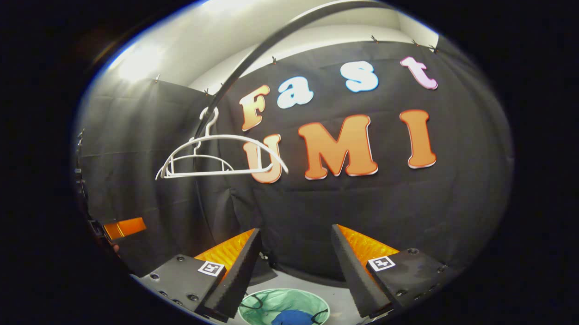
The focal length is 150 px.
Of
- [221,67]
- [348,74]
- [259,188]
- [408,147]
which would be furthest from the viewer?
[221,67]

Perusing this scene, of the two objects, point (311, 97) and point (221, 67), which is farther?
point (221, 67)

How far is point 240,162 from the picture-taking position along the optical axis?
112.1 centimetres

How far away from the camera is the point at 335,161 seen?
0.756 metres

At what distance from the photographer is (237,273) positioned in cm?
6.5

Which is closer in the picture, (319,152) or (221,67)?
(319,152)

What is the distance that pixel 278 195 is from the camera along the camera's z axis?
37.61 inches

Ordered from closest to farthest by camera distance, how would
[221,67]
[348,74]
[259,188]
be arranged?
[348,74], [259,188], [221,67]

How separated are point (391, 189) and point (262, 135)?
34.88 inches

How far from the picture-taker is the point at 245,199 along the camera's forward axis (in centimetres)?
110.1

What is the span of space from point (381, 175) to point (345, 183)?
0.646 ft

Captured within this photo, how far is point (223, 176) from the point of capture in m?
1.147

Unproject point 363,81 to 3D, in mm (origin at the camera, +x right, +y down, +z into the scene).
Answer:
(411, -520, 644)

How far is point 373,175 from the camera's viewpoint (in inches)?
25.93

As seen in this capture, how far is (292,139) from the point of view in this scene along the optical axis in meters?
0.886

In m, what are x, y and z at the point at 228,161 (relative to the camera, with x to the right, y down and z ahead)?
(-0.517, -0.009, 1.176)

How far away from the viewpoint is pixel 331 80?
0.745m

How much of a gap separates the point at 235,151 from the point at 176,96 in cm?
83.5

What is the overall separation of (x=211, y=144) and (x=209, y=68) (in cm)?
204.4

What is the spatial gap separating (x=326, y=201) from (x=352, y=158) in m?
0.305

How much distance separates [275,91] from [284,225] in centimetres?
108.0

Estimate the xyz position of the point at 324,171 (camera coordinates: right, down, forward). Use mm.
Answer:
(191, 58, 792)

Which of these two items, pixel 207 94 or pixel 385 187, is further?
pixel 207 94
